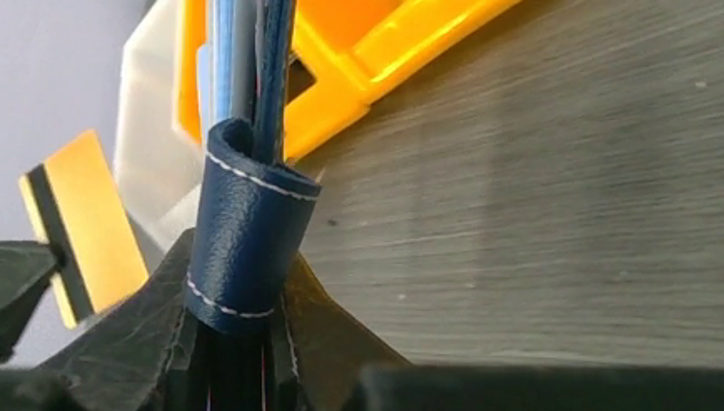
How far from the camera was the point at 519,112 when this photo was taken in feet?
1.084

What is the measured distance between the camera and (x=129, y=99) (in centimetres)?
55.6

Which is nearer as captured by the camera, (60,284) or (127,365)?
(127,365)

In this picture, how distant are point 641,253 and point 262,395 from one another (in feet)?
0.658

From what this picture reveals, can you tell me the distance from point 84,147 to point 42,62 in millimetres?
556

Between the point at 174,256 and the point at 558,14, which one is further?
the point at 558,14

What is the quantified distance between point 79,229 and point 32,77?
0.561m

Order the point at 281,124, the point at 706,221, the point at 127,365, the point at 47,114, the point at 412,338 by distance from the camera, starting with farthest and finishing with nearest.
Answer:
the point at 47,114
the point at 412,338
the point at 706,221
the point at 281,124
the point at 127,365

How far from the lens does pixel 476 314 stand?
1.068ft

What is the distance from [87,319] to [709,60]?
27.9cm

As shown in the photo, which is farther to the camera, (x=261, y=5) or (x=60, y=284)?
(x=60, y=284)

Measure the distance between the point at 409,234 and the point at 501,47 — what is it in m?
0.100

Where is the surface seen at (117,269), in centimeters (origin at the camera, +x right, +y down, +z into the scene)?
(-11.5, 3.0, 32.9)

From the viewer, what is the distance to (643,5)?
0.292 metres

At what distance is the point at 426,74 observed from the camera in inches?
15.25

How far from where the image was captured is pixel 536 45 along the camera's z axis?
0.330 metres

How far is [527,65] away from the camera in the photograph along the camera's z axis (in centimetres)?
33.2

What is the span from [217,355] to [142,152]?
0.472 metres

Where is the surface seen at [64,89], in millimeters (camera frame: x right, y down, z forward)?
(-363, -141, 832)

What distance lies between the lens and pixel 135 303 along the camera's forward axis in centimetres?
10.2

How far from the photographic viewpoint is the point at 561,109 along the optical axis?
31.3 cm

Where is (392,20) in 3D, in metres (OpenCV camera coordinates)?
(0.013, -0.086, 0.340)

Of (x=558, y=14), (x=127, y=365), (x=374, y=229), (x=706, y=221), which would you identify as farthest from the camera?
(x=374, y=229)
